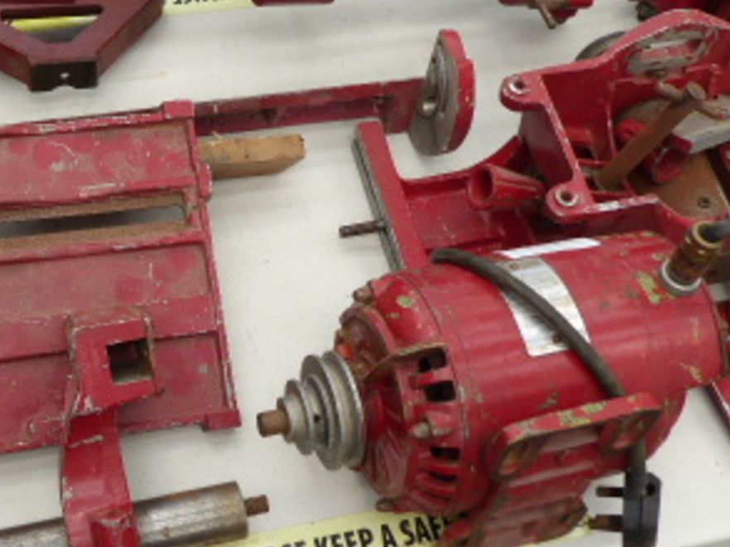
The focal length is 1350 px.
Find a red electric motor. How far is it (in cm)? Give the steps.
Pixel: (511, 386)
Endpoints: (262, 433), (722, 341)
Size in the image = sqrt((722 - 262)^2 + (433 - 341)^2) = 469 px
Actual size: about 31.7 cm
Distance = focal length * actual size / size in the image = 1350 * 31.7 / 469 = 91.2 cm
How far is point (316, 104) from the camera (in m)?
1.135
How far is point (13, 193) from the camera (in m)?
0.997
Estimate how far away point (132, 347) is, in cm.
95.1
